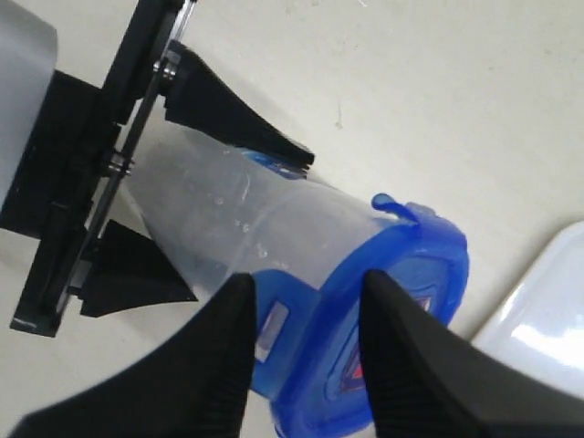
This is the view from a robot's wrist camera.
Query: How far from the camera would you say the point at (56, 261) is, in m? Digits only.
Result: 0.155
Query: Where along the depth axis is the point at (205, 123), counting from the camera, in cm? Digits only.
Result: 16.7
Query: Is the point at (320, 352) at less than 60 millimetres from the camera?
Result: no
